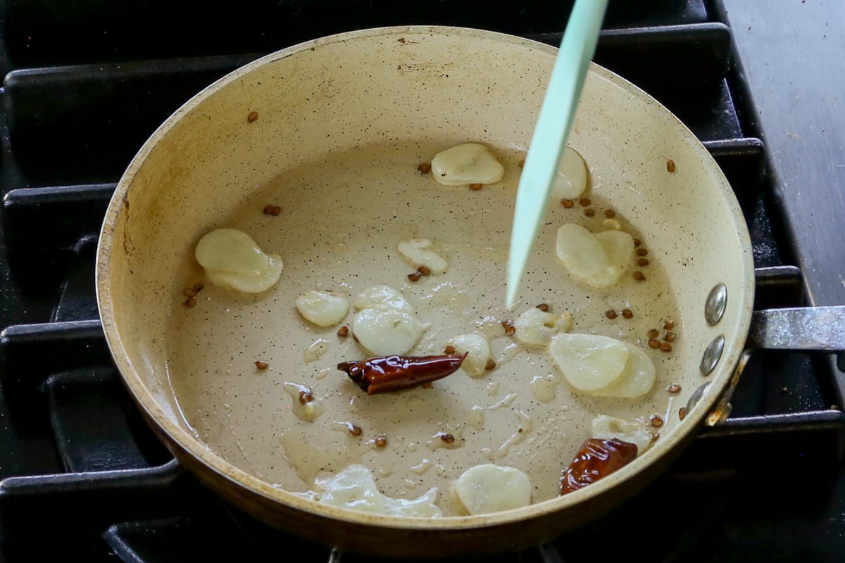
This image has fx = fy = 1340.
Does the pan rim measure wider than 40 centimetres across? No.
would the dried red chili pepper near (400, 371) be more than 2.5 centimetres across No.
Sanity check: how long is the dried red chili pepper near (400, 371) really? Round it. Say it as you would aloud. Four centimetres.
